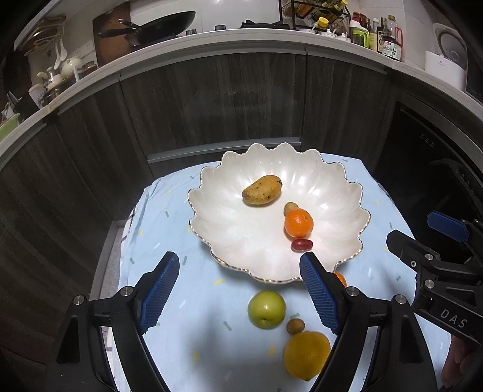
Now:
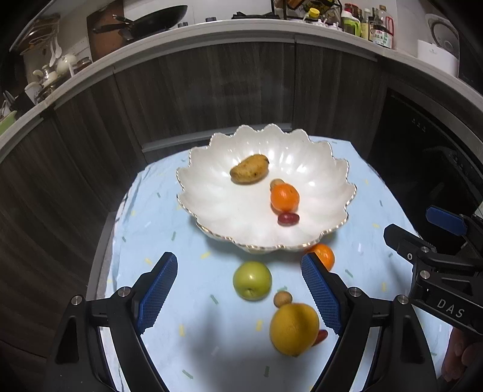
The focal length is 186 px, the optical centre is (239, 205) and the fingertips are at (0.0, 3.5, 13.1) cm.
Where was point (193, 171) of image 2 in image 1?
[204, 192]
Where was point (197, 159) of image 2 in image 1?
[208, 180]
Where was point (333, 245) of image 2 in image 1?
[345, 272]
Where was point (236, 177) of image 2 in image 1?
[249, 199]
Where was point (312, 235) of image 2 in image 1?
[326, 263]
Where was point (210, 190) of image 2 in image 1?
[222, 212]
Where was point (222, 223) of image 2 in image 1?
[235, 249]
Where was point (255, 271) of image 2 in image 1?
[270, 301]
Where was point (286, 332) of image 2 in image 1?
[299, 358]
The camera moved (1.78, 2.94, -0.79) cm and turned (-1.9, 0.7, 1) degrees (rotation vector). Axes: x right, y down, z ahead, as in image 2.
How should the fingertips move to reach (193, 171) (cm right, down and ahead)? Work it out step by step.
In image 1: (204, 192)
Lens distortion: too large to triangulate
Depth ≈ 31.2 cm
Right of the camera ≈ -8.0 cm
Down from the camera ≈ -5.9 cm
Offset = (right, down, depth) - fingertips = (-8.0, -5.9, 31.2) - (0.0, 3.5, 13.1) = (-8.0, -9.4, 18.1) cm
Between the fingers? no
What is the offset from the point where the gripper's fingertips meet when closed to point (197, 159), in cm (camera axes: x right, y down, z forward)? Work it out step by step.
In image 1: (208, 180)
Lens distortion: too large to triangulate
Depth ≈ 32.6 cm
Right of the camera ≈ -7.7 cm
Down from the camera ≈ -8.3 cm
Offset = (right, down, depth) - fingertips = (-7.7, -8.3, 32.6) - (0.0, 3.5, 13.1) = (-7.7, -11.8, 19.5) cm
Between the fingers? no
